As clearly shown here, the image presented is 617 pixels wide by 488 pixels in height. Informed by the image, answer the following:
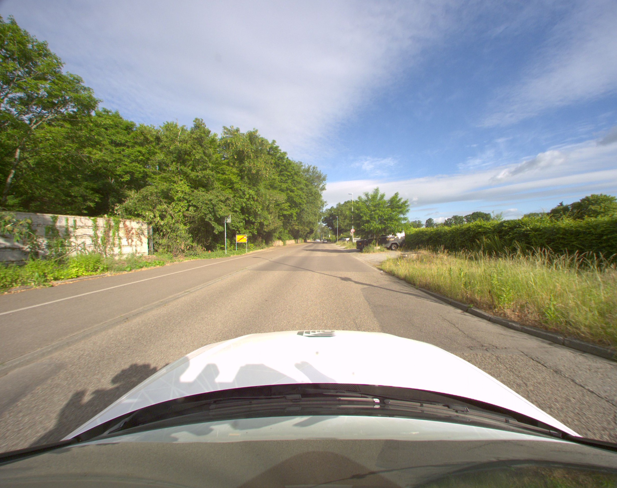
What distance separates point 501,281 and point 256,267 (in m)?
9.81

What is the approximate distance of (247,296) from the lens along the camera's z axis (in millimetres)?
6101

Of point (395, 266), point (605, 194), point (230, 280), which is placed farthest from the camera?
point (605, 194)

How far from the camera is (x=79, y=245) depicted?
1293 centimetres

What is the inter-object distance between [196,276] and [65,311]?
3991 mm

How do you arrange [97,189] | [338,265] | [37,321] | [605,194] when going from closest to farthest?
[37,321]
[338,265]
[97,189]
[605,194]

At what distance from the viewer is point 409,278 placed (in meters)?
7.98

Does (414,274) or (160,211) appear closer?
(414,274)

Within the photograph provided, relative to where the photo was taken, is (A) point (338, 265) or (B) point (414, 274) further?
(A) point (338, 265)

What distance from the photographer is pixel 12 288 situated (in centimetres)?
617

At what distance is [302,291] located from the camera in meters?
6.69

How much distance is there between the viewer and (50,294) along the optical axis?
6.02 m

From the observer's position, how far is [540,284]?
4799 mm

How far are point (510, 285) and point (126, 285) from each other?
10.3 m

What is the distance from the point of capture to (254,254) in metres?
20.0

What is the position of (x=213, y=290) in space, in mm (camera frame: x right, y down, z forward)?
(-2942, 1395, 6849)

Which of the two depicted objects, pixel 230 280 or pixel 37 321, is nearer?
pixel 37 321

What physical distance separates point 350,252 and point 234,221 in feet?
38.8

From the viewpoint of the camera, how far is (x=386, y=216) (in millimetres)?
21815

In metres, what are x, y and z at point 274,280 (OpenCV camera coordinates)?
(-1.37, 1.35, 8.28)

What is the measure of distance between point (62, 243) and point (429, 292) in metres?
17.5

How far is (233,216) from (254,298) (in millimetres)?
14930

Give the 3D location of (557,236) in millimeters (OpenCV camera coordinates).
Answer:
(10327, -251, 9735)
